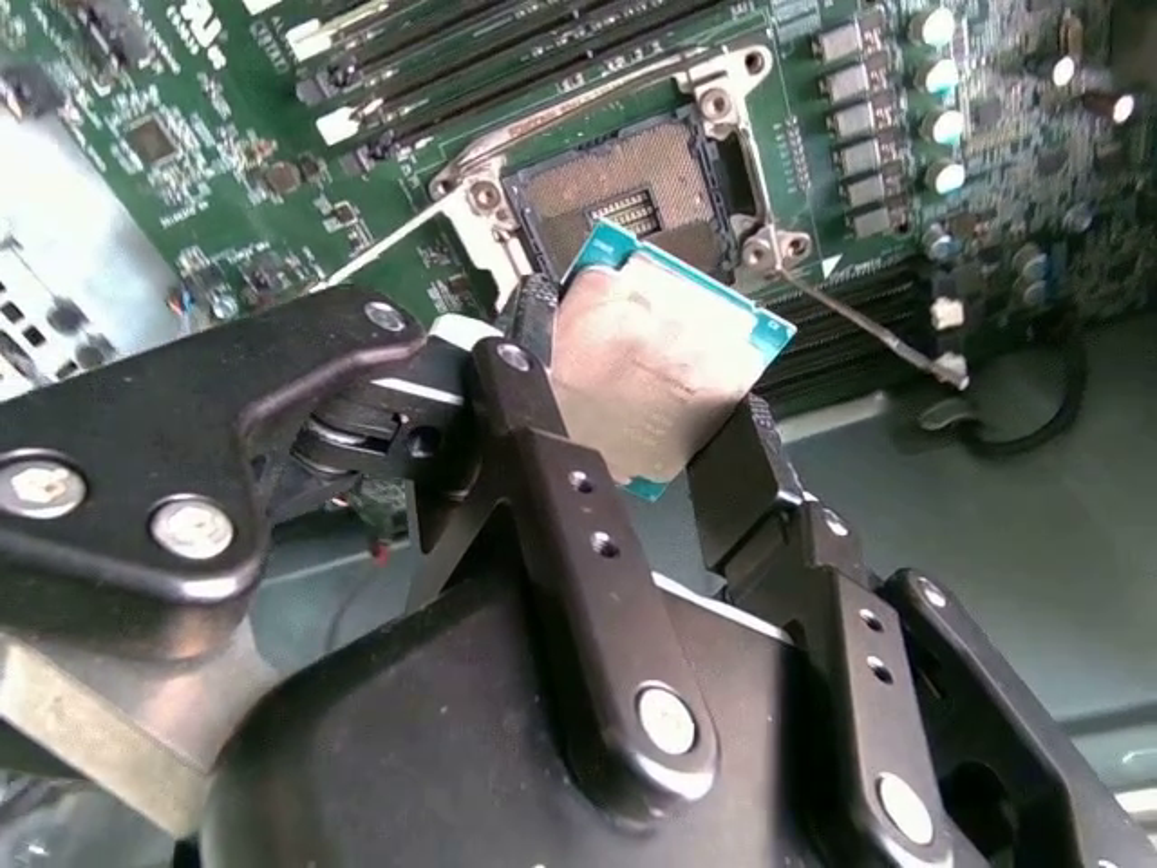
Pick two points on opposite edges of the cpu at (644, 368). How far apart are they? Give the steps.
Real span ≈ 4.3 cm
Edges: (553, 314), (726, 417)
Span in the image = √((726 - 553)² + (417 - 314)²) = 201 px
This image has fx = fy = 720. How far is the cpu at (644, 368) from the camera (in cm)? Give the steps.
Distance = focal length · real span / span in the image = 720 · 4.3 / 201 = 15.4 cm
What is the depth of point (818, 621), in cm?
9.6
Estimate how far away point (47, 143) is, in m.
0.223
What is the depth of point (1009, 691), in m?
0.098
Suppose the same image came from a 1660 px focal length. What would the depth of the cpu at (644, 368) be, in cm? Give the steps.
Distance = focal length · real span / span in the image = 1660 · 4.3 / 201 = 35.5 cm
